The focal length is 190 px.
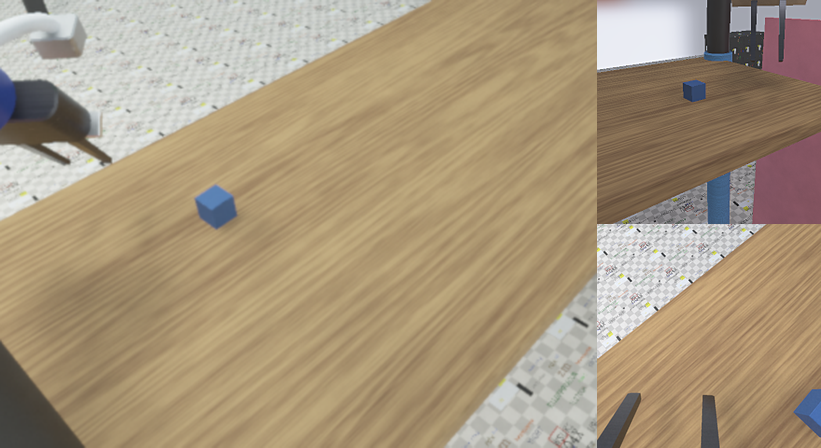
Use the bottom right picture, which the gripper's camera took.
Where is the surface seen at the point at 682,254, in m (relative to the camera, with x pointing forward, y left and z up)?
(1.330, 0.188, 0.578)

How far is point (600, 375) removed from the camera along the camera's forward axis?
190 millimetres

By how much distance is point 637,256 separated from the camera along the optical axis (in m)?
1.321

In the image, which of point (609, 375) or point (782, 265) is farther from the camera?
point (782, 265)

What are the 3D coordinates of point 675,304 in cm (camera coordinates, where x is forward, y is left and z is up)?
(21.4, 3.8, 3.6)

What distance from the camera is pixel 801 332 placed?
20.7cm

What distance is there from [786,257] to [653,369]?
0.673ft

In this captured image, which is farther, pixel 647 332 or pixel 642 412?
pixel 647 332

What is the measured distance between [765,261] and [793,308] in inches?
2.68

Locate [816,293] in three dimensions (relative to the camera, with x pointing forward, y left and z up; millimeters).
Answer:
(221, -124, 48)

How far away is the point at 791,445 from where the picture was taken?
17.6cm

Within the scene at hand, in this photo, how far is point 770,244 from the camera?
240 mm

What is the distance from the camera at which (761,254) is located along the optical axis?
235 millimetres

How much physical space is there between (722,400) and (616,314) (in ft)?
3.921

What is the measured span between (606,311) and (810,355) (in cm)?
127.4

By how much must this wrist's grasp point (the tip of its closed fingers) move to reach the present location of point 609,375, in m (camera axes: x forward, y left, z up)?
(0.075, 0.080, -0.003)

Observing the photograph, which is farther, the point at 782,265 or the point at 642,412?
the point at 782,265

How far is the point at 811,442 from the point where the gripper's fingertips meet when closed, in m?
0.146

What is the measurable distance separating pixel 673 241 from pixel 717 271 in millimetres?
1315

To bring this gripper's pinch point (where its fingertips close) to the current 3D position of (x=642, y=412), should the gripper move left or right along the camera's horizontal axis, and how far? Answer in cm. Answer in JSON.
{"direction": "left", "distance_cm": 4.2}

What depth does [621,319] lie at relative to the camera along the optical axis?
3.884ft

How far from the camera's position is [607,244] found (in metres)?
1.347

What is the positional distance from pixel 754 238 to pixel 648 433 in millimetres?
254

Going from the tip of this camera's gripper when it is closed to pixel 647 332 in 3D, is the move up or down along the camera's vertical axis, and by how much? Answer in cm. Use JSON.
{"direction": "up", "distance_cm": 4.2}

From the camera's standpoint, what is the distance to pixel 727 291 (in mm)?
220
